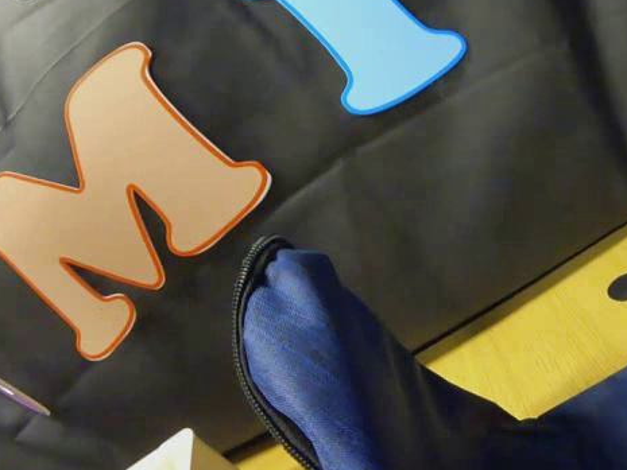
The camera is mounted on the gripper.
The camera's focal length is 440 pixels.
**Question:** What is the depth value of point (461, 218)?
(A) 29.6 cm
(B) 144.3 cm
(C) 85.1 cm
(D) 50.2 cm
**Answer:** D

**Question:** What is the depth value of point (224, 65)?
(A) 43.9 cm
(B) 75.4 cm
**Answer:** A

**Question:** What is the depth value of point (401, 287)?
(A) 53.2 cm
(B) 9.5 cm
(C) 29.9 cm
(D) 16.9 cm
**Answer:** A

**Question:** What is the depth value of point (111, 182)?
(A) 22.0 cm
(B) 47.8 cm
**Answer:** B

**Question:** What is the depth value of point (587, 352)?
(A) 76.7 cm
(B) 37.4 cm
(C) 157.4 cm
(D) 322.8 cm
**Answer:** B

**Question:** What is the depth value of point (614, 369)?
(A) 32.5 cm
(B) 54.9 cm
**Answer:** A

